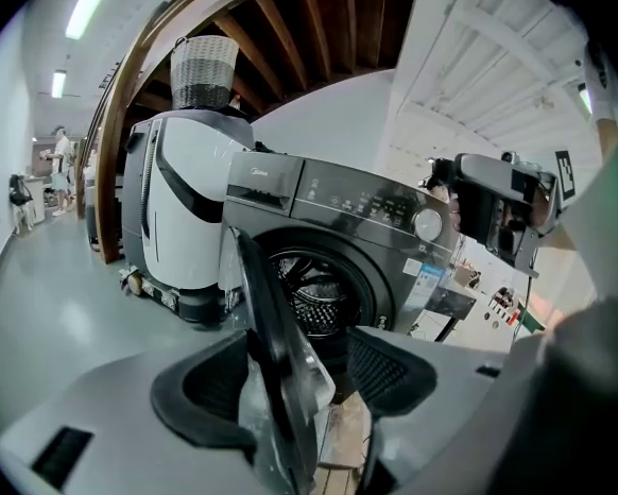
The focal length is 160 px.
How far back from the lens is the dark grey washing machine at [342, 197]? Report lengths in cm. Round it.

32

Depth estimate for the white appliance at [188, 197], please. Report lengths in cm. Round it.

54

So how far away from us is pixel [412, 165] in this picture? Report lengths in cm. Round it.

369

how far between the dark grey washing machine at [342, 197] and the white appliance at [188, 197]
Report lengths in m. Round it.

0.60

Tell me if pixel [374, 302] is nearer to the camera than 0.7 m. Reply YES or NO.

YES.

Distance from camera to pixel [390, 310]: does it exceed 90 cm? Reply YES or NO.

NO.

